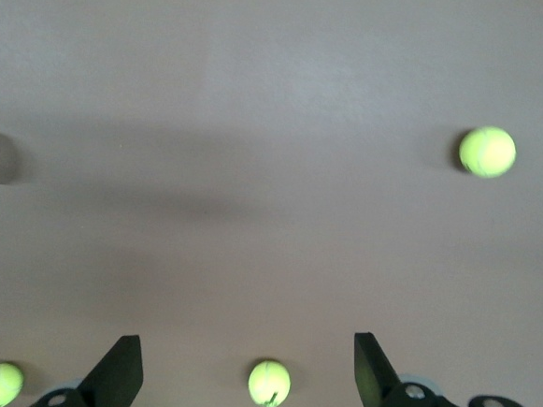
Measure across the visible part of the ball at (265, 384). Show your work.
Real size ≈ 6.6 cm
Endpoints: (249, 384), (290, 384)
Size in pixels = 290 − 249 = 41 px
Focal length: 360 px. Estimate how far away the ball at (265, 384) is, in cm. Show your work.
Distance from the camera = focal length × real size / size in pixels = 360 × 6.6 / 41 = 58.0 cm
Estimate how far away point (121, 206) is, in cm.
54.1
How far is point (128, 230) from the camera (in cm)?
55.1
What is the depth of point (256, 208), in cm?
54.4
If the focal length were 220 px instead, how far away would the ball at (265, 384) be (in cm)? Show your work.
Distance from the camera = focal length × real size / size in pixels = 220 × 6.6 / 41 = 35.4 cm
